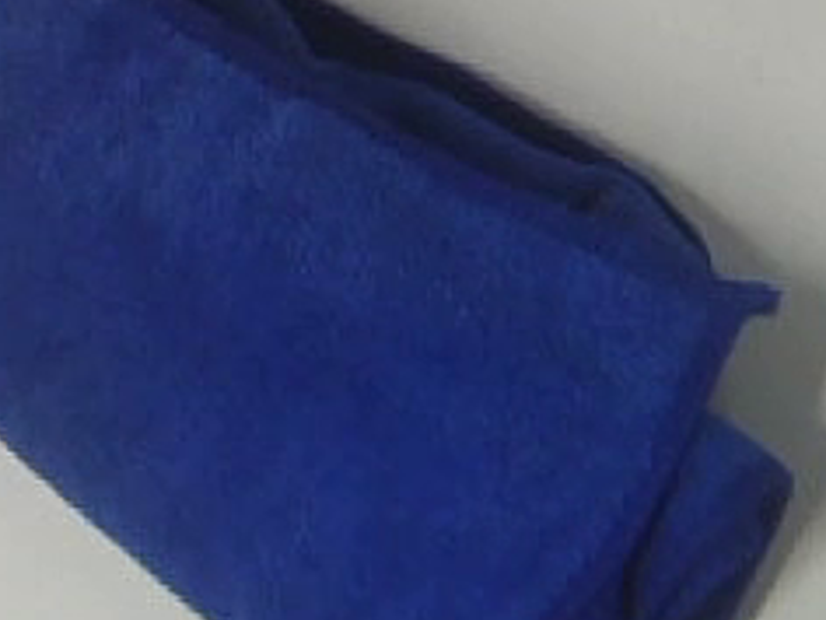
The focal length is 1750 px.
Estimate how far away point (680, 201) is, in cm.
31.0
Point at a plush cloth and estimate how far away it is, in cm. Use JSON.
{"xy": [365, 348], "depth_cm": 26.9}
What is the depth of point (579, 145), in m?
0.314
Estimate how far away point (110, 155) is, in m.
0.286
